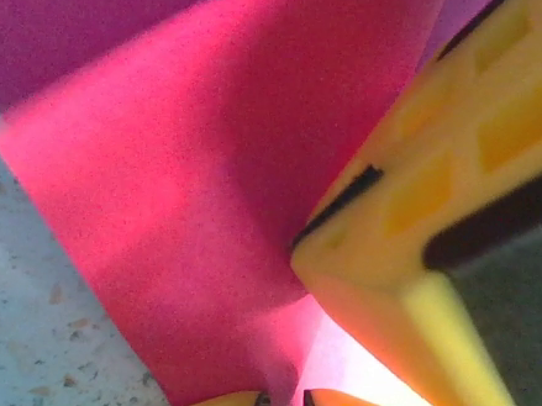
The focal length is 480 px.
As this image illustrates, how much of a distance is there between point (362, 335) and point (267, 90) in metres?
0.041

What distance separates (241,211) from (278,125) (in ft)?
0.052

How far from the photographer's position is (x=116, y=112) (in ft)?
0.230

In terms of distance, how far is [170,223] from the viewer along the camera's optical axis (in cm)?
7.5

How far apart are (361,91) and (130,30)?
41mm

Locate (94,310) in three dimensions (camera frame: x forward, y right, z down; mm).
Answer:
(74, -27, 17)

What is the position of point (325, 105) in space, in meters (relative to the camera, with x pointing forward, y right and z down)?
(0.086, 0.010, -0.017)

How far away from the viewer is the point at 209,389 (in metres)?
0.084

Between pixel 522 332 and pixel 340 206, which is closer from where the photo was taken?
pixel 522 332

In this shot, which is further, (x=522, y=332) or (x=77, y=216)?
(x=77, y=216)

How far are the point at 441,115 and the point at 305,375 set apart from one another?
2.27 inches

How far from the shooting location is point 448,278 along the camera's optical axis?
0.039 m

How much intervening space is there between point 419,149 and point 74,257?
0.163 feet

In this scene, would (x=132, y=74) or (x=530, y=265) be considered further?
(x=132, y=74)

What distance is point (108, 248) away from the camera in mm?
71

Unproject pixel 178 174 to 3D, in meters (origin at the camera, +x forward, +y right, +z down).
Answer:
(0.075, -0.014, -0.004)

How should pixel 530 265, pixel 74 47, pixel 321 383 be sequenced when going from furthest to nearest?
pixel 321 383
pixel 74 47
pixel 530 265

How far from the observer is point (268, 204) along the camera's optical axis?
0.083 meters

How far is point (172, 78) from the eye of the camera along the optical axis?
0.073 metres

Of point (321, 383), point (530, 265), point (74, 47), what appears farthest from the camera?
point (321, 383)

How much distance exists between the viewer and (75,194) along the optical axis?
68mm

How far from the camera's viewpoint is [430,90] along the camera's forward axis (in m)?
0.070
